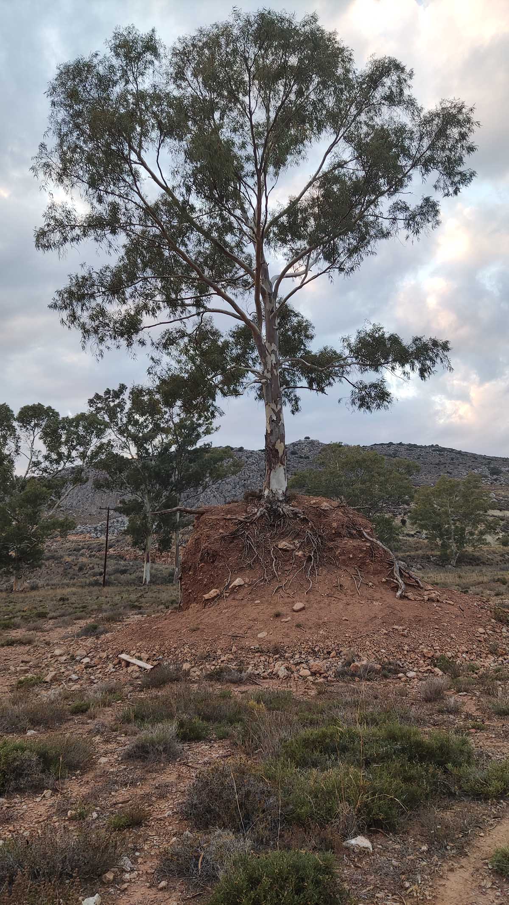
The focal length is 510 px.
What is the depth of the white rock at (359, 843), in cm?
340.8
